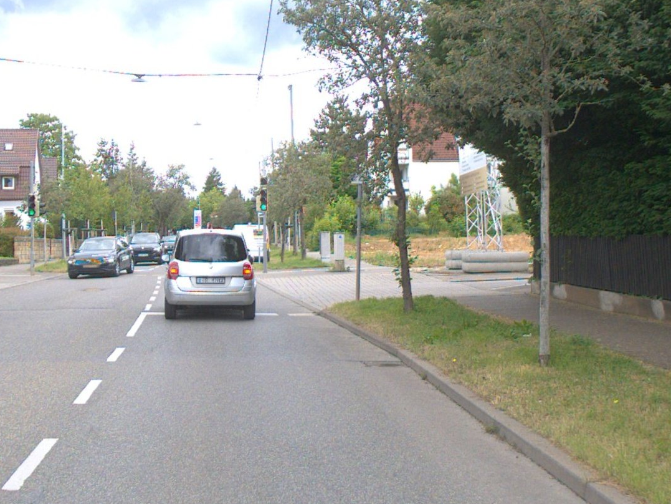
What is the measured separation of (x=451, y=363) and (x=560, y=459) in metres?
4.25

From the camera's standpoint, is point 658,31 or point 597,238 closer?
point 658,31

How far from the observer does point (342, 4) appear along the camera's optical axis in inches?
597

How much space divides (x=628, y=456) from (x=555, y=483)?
479 millimetres

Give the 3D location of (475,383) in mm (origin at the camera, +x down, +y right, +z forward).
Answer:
(1207, 1341, 9860)

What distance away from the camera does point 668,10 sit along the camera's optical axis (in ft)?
38.2

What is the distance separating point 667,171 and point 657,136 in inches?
76.1

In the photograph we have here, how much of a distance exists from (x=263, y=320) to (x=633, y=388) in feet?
33.1

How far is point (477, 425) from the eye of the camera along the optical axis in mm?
8365

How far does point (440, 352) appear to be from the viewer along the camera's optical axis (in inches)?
467

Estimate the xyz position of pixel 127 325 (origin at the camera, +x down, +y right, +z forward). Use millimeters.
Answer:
(1163, -3443, 16462)

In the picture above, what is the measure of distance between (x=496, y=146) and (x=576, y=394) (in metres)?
10.5

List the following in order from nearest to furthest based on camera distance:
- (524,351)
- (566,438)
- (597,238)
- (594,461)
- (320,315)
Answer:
(594,461) → (566,438) → (524,351) → (597,238) → (320,315)

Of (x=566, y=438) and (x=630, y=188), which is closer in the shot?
(x=566, y=438)

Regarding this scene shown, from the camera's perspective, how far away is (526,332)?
42.4 ft

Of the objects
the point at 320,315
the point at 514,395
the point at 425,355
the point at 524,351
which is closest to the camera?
the point at 514,395

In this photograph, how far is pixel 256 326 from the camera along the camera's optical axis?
16.6 metres

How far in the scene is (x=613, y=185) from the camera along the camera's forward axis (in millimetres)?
16236

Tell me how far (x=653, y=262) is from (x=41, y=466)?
1092cm

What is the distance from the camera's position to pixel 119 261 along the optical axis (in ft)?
122

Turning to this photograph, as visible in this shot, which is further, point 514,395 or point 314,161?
point 314,161

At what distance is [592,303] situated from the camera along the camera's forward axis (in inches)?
696

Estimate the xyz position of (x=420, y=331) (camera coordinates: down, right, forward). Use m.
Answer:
(1.04, 1.16, 14.00)
